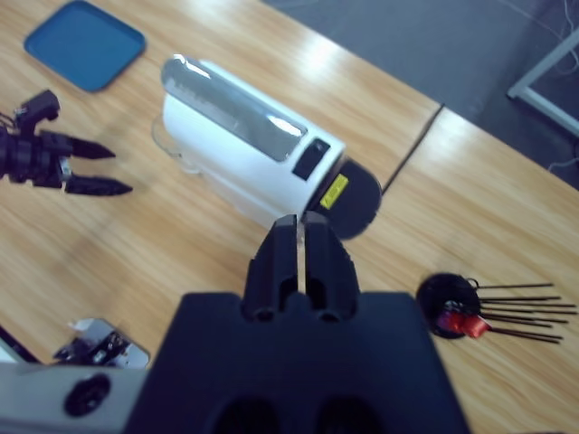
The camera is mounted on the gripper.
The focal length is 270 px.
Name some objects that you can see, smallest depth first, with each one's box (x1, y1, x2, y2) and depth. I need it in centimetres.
white cylindrical appliance: [161, 55, 348, 227], 27.4 cm
red plastic object: [460, 316, 491, 338], 35.8 cm
blue tray: [24, 1, 146, 91], 53.6 cm

